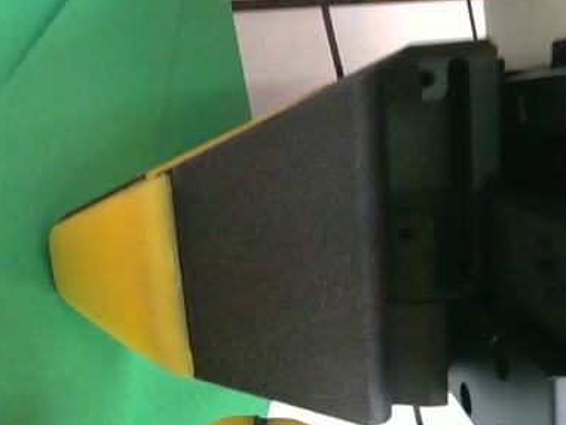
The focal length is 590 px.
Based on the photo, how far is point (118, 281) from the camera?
10.3 centimetres

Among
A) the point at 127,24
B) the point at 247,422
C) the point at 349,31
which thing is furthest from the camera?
the point at 349,31

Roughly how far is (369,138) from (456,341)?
41 mm

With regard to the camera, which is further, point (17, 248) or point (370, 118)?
point (17, 248)

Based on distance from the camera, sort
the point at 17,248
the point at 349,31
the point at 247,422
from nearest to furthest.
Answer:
the point at 247,422, the point at 17,248, the point at 349,31

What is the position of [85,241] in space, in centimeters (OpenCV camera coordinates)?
(-3.7, 0.5, 10.7)

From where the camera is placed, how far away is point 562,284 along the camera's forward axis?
7.8 centimetres

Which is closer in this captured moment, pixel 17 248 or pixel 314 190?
pixel 314 190

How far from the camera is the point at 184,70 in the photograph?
0.150 meters

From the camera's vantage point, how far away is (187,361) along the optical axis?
3.87 inches

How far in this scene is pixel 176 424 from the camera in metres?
0.139

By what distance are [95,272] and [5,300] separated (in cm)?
2.3

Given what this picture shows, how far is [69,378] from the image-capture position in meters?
0.121

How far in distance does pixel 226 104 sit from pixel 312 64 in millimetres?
40

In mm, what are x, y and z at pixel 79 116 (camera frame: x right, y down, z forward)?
(-45, -21, 128)

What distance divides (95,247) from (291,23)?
0.342 ft

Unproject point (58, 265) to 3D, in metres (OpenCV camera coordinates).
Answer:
(-0.045, 0.011, 0.115)

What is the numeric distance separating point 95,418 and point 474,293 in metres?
0.083

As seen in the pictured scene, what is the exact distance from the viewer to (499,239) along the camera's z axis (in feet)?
0.311

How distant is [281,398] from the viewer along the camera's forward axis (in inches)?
3.89

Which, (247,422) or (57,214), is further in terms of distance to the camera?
(57,214)

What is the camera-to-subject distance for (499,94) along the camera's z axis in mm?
96

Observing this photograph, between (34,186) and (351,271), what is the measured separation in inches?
2.73
